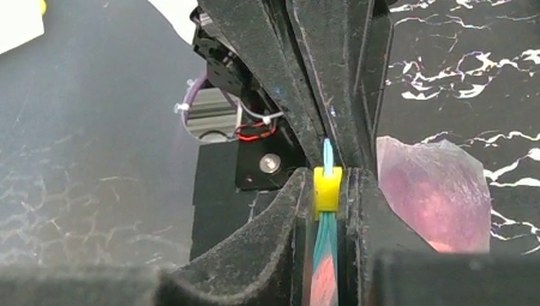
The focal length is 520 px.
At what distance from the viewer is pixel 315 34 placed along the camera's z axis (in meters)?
0.14

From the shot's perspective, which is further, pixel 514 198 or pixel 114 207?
pixel 114 207

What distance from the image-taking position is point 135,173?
55.2 centimetres

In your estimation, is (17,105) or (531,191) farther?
(17,105)

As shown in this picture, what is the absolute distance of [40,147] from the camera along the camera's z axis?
0.61 metres

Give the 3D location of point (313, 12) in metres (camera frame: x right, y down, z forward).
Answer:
(0.012, -0.038, 0.139)

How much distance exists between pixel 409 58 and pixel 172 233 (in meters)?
0.28

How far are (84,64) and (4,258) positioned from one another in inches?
9.08

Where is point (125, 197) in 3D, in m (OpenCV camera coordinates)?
(-0.137, 0.042, 0.542)

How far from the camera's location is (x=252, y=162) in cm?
50.4

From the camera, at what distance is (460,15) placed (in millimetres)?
511

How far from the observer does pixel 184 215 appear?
0.51m

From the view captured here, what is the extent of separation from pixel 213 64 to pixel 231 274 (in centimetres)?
36.0

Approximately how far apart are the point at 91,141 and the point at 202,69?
13.8 cm

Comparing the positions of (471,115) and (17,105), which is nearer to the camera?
(471,115)

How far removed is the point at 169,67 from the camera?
606 millimetres

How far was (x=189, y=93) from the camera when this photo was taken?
57.8 cm

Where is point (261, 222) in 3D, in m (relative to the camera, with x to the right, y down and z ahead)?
(-0.001, 0.013, 0.100)

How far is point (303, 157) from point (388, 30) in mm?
303

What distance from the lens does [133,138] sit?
1.884 feet

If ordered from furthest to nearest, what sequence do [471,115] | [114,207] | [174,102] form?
[174,102] > [114,207] > [471,115]

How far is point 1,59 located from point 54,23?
3.01 inches

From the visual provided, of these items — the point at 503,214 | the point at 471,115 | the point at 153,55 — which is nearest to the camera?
the point at 503,214
